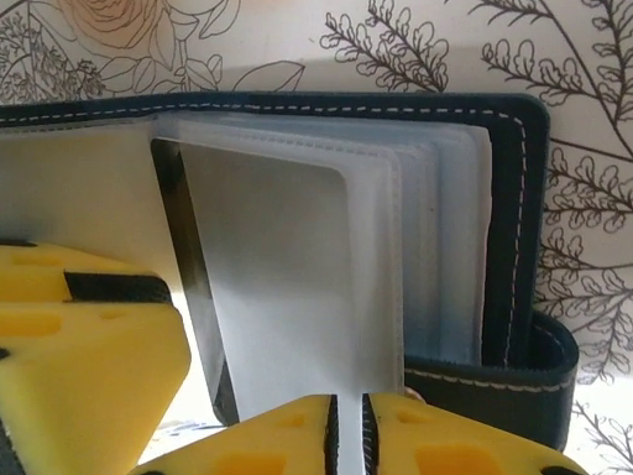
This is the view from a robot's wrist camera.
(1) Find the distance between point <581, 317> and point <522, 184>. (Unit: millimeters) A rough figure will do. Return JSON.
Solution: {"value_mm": 31}
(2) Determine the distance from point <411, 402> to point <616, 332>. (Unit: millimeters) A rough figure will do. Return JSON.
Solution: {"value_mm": 41}
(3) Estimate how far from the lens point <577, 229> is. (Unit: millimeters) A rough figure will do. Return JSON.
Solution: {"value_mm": 82}
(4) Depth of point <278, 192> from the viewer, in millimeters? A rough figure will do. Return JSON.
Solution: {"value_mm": 94}
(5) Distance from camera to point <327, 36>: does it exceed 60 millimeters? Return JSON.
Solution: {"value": true}
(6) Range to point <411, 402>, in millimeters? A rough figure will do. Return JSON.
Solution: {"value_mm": 83}
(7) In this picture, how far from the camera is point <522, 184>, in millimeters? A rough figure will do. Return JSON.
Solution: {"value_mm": 77}
